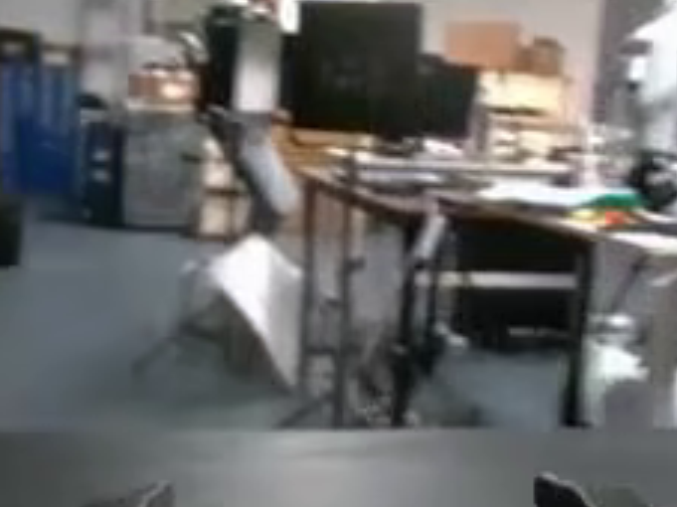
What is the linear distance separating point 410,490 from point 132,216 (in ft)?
20.150

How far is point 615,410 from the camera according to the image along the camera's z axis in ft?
9.810

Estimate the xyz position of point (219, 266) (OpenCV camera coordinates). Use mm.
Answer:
(-418, 48, 3411)

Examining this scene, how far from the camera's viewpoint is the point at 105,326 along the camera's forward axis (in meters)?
4.143

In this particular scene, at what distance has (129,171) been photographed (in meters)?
6.517

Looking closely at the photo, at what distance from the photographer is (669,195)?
2.762 metres

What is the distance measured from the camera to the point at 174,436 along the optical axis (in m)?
0.683

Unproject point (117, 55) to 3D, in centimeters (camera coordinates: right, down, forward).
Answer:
(-178.3, -159.0, 787.6)

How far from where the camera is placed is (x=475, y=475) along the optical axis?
0.648 metres

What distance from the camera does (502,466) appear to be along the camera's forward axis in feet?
2.194

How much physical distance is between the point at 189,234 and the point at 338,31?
4.275 meters

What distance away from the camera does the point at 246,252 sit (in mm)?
3600

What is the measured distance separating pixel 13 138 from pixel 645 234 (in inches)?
265.64

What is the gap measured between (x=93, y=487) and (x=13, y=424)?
2517 millimetres

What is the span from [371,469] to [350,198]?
75.54 inches

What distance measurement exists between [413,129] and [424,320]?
5.315ft

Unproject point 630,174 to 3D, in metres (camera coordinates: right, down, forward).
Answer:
(0.881, -0.238, 2.983)

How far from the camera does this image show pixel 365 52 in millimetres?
2364
